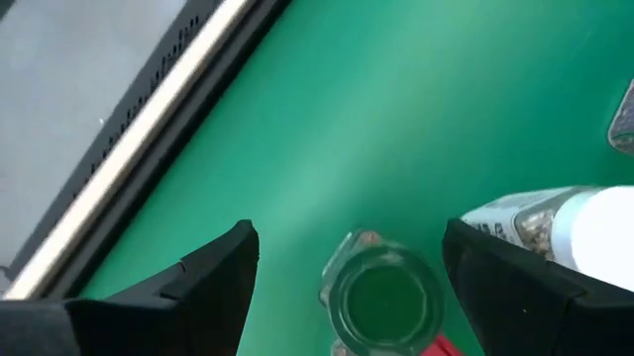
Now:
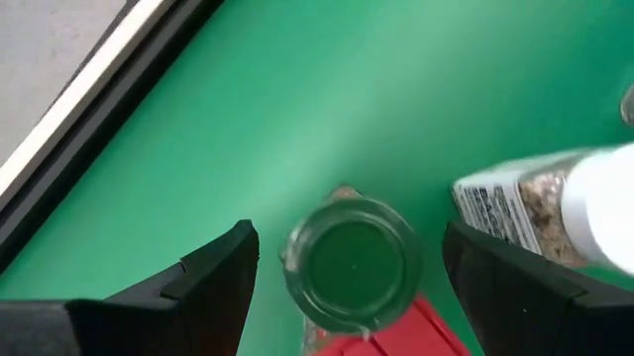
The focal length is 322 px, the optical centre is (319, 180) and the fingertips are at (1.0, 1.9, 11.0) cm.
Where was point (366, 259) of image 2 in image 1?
[395, 297]
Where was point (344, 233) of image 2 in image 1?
[375, 276]
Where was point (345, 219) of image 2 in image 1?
[375, 264]
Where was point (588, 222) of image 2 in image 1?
[573, 256]
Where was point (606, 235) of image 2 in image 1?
[590, 269]
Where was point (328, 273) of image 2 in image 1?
[364, 310]
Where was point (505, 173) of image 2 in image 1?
[504, 210]
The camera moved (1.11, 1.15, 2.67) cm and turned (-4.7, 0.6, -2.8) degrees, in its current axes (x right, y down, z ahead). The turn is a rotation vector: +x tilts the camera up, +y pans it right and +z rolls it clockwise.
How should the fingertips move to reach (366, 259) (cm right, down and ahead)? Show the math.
Same point in image 1: (395, 297)
Lens distortion: small
Without the rotation = (395, 297) rotated by (4.7, -0.6, 2.8) degrees = (385, 271)
Disparity in x = 385 - 366 = 19 px
Pixels from centre = 385 - 319 = 66 px
Depth = (focal length * move right - pixels from centre * move ahead) / disparity = (322 * 1.11 - 66 * 2.67) / 19 = (357.42 - 176.22) / 19 = 181.2 / 19 = 9.5 cm
Right of the camera = (x - centre x) * depth / focal length = (366 - 319) * 9.5 / 322 = 1.4 cm
Down from the camera = (y - centre y) * depth / focal length = (259 - 180) * 9.5 / 322 = 2.3 cm
From the fingertips = (right, down, depth) - fingertips = (1.4, 2.3, 9.5) - (1.0, 1.9, 11.0) = (0.4, 0.4, -1.5) cm
Would the fingertips close on that exact spot? yes
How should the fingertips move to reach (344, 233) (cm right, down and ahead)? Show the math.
Same point in image 1: (375, 276)
Lens distortion: small
Without the rotation = (375, 276) rotated by (4.7, -0.6, 2.8) degrees = (366, 250)
Disparity in x = 366 - 344 = 22 px
Pixels from centre = 366 - 319 = 47 px
Depth = (focal length * move right - pixels from centre * move ahead) / disparity = (322 * 1.11 - 47 * 2.67) / 22 = (357.42 - 125.49) / 22 = 231.93 / 22 = 10.5 cm
Right of the camera = (x - centre x) * depth / focal length = (344 - 319) * 10.5 / 322 = 0.8 cm
Down from the camera = (y - centre y) * depth / focal length = (233 - 180) * 10.5 / 322 = 1.7 cm
From the fingertips = (right, down, depth) - fingertips = (0.8, 1.7, 10.5) - (1.0, 1.9, 11.0) = (-0.2, -0.2, -0.5) cm
Would the fingertips close on that exact spot? yes
